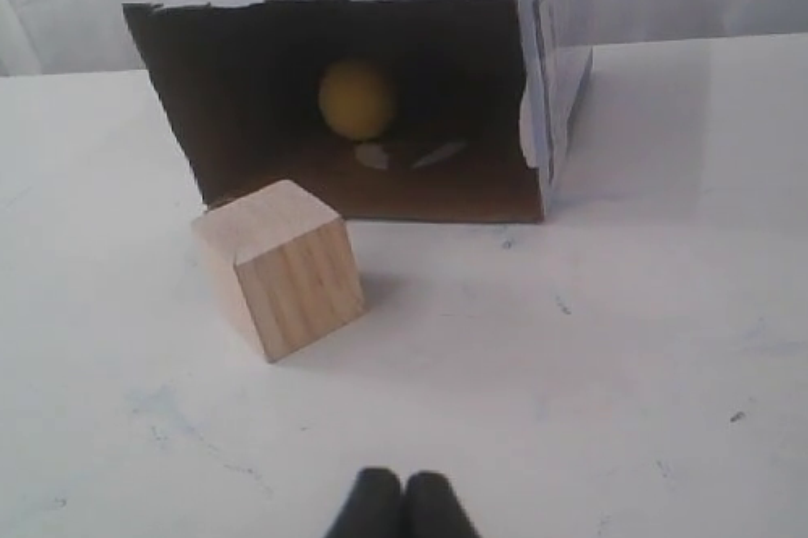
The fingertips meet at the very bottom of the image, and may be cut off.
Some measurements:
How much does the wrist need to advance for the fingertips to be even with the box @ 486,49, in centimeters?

33 centimeters

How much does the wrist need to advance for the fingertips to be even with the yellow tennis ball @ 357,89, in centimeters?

43 centimeters

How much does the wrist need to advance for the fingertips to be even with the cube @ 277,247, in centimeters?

26 centimeters

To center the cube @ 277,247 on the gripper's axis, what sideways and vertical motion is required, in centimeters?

Left by 6 centimeters, then down by 3 centimeters

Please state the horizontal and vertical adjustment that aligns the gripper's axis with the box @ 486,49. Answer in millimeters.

Right by 47 millimeters, then up by 58 millimeters

